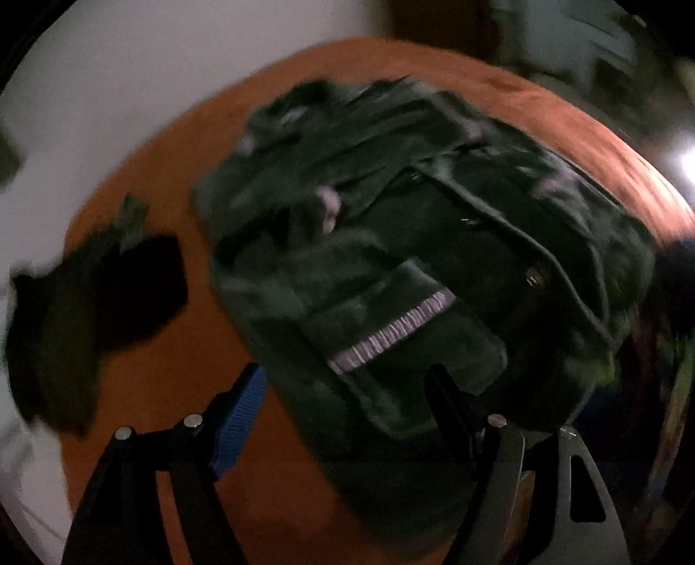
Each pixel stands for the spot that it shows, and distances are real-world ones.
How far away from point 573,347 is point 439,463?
152 millimetres

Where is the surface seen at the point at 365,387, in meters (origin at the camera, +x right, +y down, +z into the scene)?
(0.015, 0.072, 0.195)

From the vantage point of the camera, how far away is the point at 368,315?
21.8cm

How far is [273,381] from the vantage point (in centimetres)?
22.2

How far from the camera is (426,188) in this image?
0.274 metres

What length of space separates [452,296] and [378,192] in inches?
5.50

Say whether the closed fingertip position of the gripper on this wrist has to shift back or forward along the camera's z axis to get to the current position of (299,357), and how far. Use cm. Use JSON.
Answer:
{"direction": "forward", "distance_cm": 9.1}

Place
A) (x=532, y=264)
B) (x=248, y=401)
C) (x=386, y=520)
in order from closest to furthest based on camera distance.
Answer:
(x=248, y=401)
(x=386, y=520)
(x=532, y=264)

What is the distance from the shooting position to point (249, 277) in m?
0.260

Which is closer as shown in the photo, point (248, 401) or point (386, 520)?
point (248, 401)

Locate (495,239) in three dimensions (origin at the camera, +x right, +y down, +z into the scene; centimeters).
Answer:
(14.8, -5.3, 23.2)

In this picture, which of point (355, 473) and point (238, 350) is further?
point (238, 350)

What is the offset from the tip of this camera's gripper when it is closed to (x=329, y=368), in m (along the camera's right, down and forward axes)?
(-0.014, 0.026, 0.080)

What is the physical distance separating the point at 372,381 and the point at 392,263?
11.0 centimetres

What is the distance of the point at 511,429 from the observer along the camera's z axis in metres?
0.065

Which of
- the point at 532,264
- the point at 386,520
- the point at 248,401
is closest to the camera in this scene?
the point at 248,401

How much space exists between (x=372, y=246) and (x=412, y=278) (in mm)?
53

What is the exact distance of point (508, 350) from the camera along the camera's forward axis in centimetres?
19.1

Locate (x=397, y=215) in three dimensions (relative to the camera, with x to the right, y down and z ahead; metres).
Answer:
(0.053, -0.081, 0.267)

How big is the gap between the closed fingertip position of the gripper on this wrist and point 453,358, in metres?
0.103

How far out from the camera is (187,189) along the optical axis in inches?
15.58

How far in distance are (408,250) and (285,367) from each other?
0.511ft

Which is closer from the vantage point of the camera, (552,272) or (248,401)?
(248,401)

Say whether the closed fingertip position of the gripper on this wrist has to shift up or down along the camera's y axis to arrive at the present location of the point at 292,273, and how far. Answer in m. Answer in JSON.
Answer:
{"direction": "up", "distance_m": 0.054}

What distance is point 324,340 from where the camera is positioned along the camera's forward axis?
0.217 metres

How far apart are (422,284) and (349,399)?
0.371 ft

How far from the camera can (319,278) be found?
0.244 m
